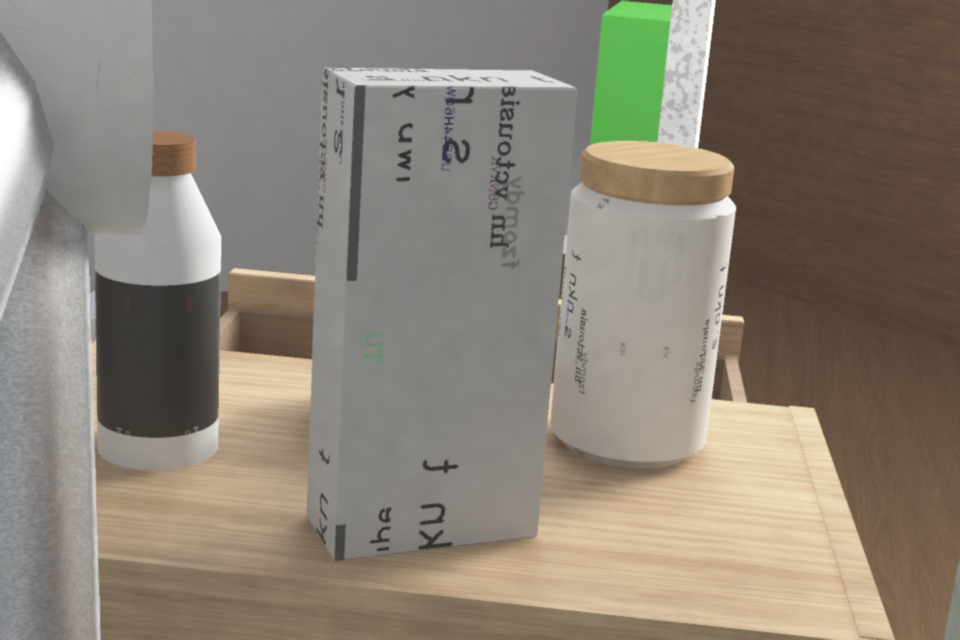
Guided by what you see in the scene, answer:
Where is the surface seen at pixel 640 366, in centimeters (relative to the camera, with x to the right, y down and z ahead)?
(7.0, 2.0, 62.3)

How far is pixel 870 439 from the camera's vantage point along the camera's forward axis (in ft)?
12.15

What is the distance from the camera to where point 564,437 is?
2.138 feet

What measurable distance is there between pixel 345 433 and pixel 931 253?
4232 millimetres

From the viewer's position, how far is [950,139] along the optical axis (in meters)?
4.38

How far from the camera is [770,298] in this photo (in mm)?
4892

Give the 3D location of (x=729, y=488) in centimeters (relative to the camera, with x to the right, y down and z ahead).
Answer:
(11.0, 7.5, 63.0)

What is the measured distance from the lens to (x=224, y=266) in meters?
4.51

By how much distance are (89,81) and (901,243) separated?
4443mm

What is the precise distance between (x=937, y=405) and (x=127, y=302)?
145.53 inches

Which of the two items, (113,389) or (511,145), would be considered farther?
(113,389)

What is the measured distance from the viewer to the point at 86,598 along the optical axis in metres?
0.39

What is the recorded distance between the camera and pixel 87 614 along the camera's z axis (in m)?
0.39

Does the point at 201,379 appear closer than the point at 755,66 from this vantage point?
Yes

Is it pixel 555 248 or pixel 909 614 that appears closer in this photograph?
pixel 555 248

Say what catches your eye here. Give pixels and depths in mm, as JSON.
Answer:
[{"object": "jar", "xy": [642, 302], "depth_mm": 614}]

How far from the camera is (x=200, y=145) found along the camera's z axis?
4.33 meters

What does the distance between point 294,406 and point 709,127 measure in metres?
4.53
